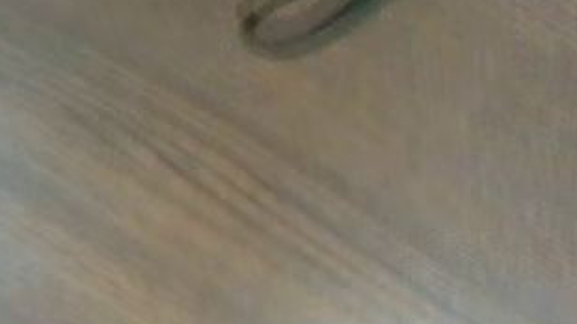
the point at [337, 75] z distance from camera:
13.1 in.
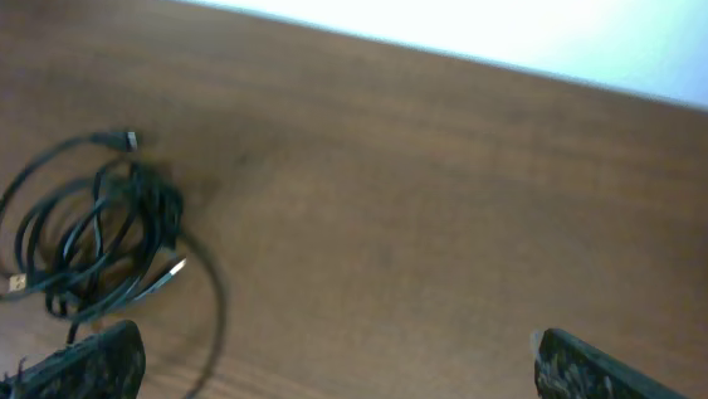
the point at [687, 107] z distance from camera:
18.4 in.
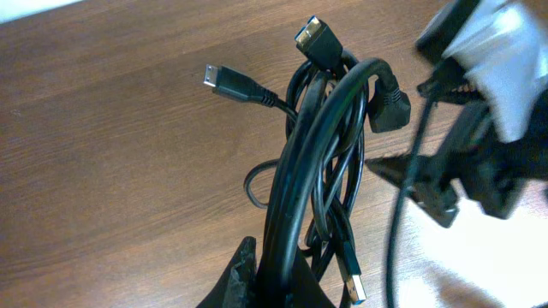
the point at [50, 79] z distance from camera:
18.3 in.
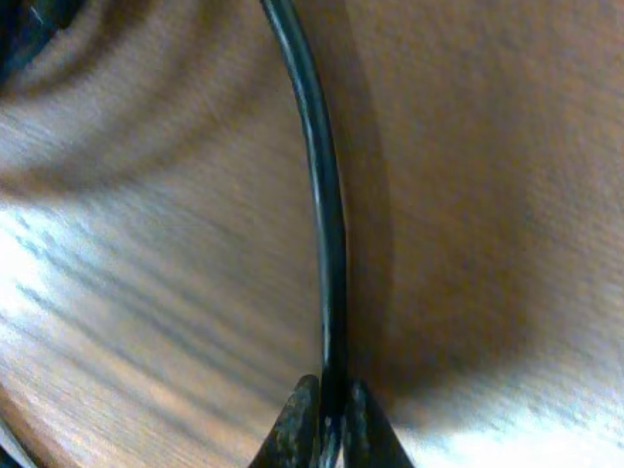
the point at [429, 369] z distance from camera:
3.7 in.
